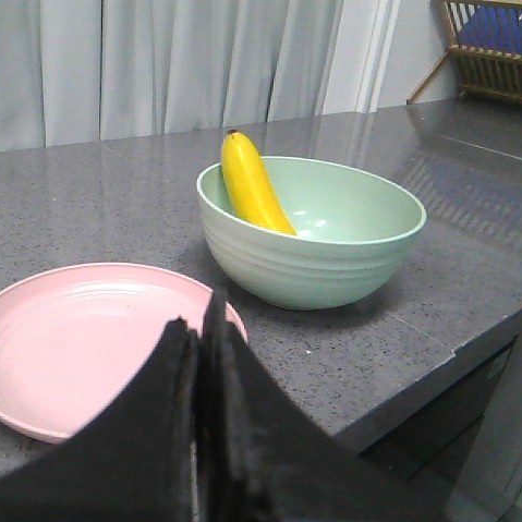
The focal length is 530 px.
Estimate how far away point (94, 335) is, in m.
0.408
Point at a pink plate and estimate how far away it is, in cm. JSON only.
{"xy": [55, 346], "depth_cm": 39.1}
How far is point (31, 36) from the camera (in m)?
0.755
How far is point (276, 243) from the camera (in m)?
0.389
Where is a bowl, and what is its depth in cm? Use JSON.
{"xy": [356, 222], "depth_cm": 53.2}
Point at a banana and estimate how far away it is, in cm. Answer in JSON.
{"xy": [251, 191], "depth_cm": 49.1}
